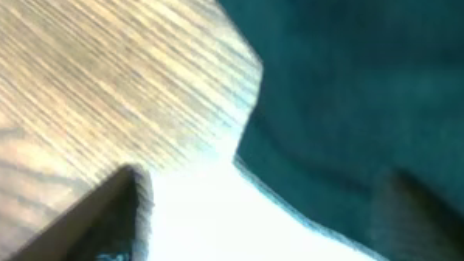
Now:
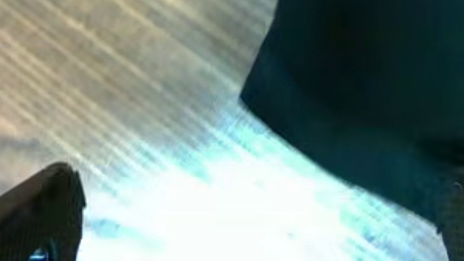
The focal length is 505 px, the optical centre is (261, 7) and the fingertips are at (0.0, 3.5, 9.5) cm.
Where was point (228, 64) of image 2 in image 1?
[228, 127]
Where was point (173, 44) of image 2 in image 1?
[183, 108]
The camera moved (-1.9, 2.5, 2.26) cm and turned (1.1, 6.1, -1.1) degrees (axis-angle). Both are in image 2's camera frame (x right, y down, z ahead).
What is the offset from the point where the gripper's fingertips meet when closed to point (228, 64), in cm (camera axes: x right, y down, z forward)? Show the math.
In image 1: (228, 127)
Lens distortion: small
Corrected for the turn = (228, 127) rotated by (-1.1, -6.1, 1.1) degrees = (171, 138)
Shift in y = 138 - 64 = 74 px
Pixels from centre = 138 - 7 = 131 px
Depth = (focal length · move down - pixels from centre · move ahead) / shift = (505 · 2.5 - 131 · 2.26) / 74 = (1262.5 - 296.06) / 74 = 966.44 / 74 = 13.1 cm
Right of the camera = (x - centre x) · depth / focal length = (228 - 261) · 13.1 / 505 = -0.9 cm
Down from the camera = (y - centre y) · depth / focal length = (64 - 7) · 13.1 / 505 = 1.5 cm
Offset = (right, down, depth) - fingertips = (-0.9, 1.5, 13.1) - (0.0, 3.5, 9.5) = (-0.9, -2.0, 3.6) cm
Is that point where the fingertips would close? no
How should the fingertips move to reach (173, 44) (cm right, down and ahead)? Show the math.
In image 1: (183, 108)
Lens distortion: small
Corrected for the turn = (183, 108) rotated by (-1.1, -6.1, 1.1) degrees = (124, 118)
Shift in y = 118 - 44 = 74 px
Pixels from centre = 118 - 7 = 111 px
Depth = (focal length · move down - pixels from centre · move ahead) / shift = (505 · 2.5 - 111 · 2.26) / 74 = (1262.5 - 250.86) / 74 = 1011.64 / 74 = 13.7 cm
Right of the camera = (x - centre x) · depth / focal length = (173 - 261) · 13.7 / 505 = -2.4 cm
Down from the camera = (y - centre y) · depth / focal length = (44 - 7) · 13.7 / 505 = 1.0 cm
Offset = (right, down, depth) - fingertips = (-2.4, 1.0, 13.7) - (0.0, 3.5, 9.5) = (-2.4, -2.5, 4.2) cm
Is that point where the fingertips would close? no
